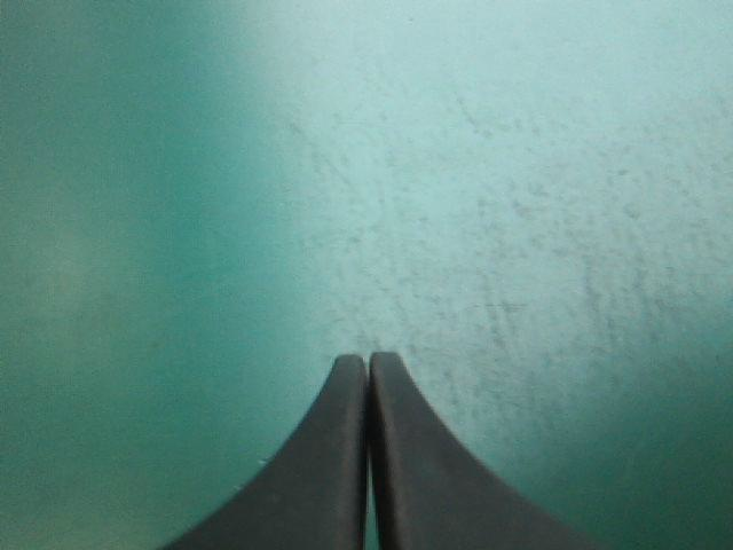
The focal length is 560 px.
So how far away from us is the point at (344, 315) in this picture? A rough figure will do. Don't use digits.
Answer:
Twenty-eight centimetres.
What's the depth to the point at (54, 322)? A rough figure will do. Don't use digits.
Answer:
Twenty-eight centimetres.
how far away is the point at (599, 393) from the camera in this shot
A rough figure will do. Don't use digits.
Answer:
Twenty-six centimetres.
The point at (553, 399) — depth? A rough figure will do. Don't use digits.
Answer:
Twenty-six centimetres.
Estimate the camera's range to the point at (321, 173). A rough figure will do. Don't use digits.
Answer:
Thirty-one centimetres.
Length of the straight line joining the point at (54, 322) and the point at (344, 315)? A rough figure will do. Don't use digits.
Answer:
Fourteen centimetres.
Estimate the distance that separates the point at (599, 393) and the point at (65, 313). A rough figure will do. Don't use digits.
Answer:
Twenty-six centimetres.
Could you tell me how far apart the point at (321, 173) and the point at (250, 324) really are? A rough figure will do. Don't use digits.
Answer:
Nine centimetres.
